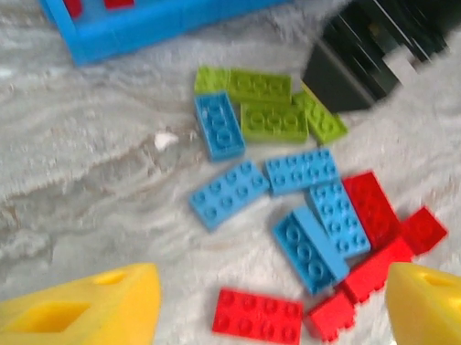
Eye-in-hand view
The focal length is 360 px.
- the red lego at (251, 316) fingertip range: 19 centimeters
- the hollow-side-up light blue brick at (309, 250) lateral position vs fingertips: 3 centimeters to the right
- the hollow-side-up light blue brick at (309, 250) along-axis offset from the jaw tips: 15 centimeters
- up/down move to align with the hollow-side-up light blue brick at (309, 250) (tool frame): 12 centimeters down
